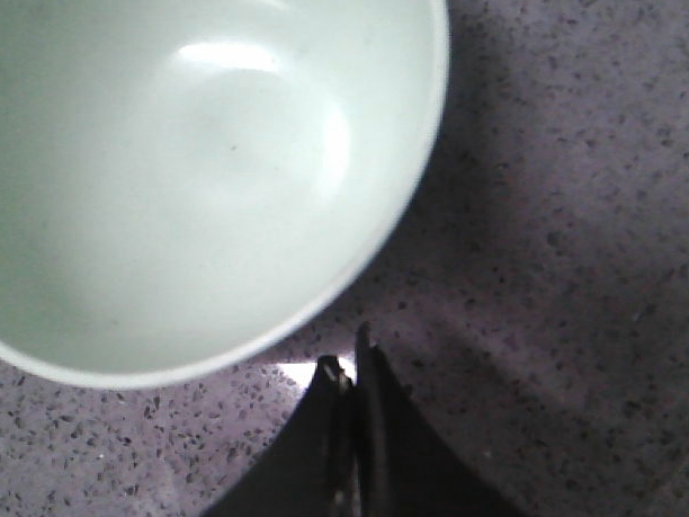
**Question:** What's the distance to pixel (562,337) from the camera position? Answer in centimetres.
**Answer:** Approximately 13.6 centimetres.

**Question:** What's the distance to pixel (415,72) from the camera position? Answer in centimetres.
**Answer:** Approximately 11.5 centimetres.

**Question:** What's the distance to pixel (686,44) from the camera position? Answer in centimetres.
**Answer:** Approximately 14.0 centimetres.

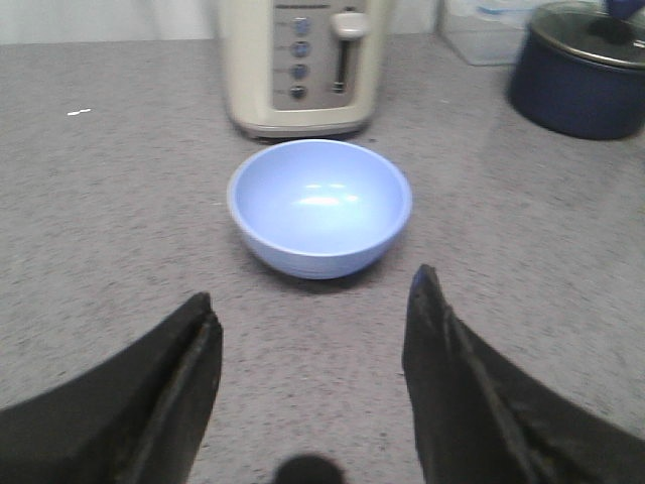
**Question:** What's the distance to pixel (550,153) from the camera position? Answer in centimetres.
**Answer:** Approximately 51.6 centimetres.

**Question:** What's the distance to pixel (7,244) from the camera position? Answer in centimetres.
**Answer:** Approximately 38.7 centimetres.

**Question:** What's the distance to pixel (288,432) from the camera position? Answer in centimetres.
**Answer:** Approximately 29.2 centimetres.

